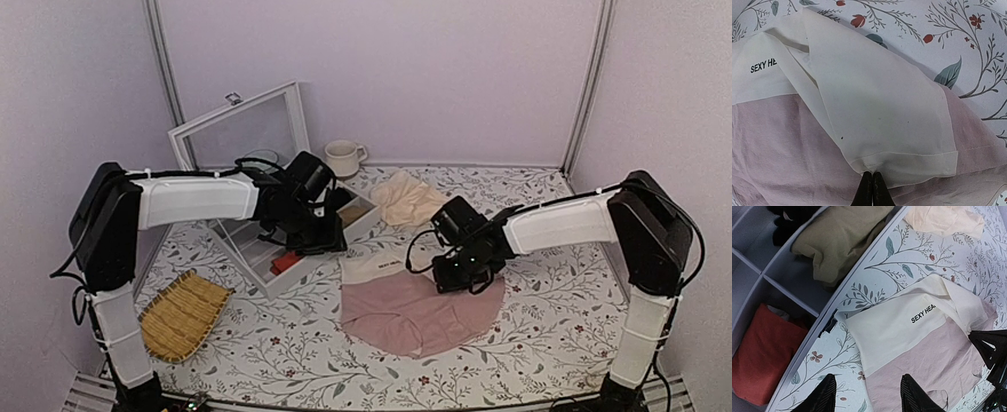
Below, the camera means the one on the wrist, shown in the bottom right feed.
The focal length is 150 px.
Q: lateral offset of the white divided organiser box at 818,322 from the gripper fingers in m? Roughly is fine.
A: left by 0.04
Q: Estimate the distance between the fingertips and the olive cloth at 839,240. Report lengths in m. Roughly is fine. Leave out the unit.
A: 0.11
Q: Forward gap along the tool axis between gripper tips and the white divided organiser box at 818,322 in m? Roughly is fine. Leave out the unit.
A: 0.03
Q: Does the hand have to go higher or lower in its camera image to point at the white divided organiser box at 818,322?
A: up
